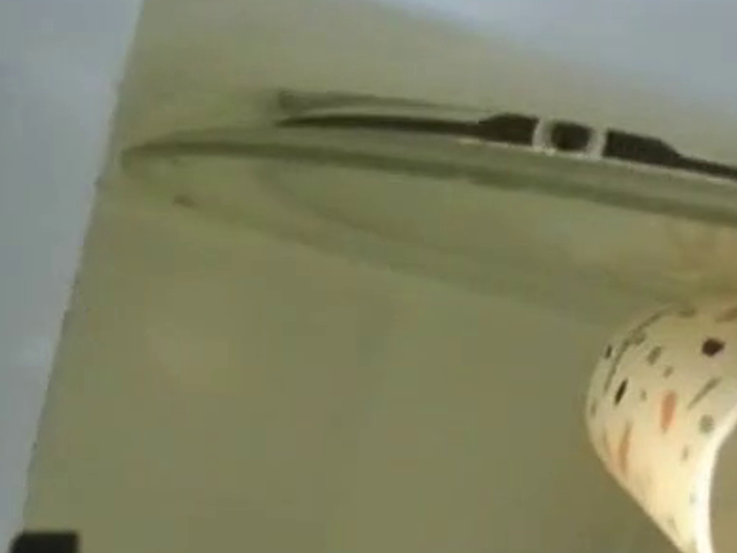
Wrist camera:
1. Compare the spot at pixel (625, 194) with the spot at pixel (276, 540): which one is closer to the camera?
It looks like the spot at pixel (625, 194) is nearer.
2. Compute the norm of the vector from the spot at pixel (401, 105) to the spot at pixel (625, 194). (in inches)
~2.0 inches
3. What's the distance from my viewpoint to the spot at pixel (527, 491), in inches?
Approximately 22.0 inches.
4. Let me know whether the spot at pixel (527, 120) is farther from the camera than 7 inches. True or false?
true
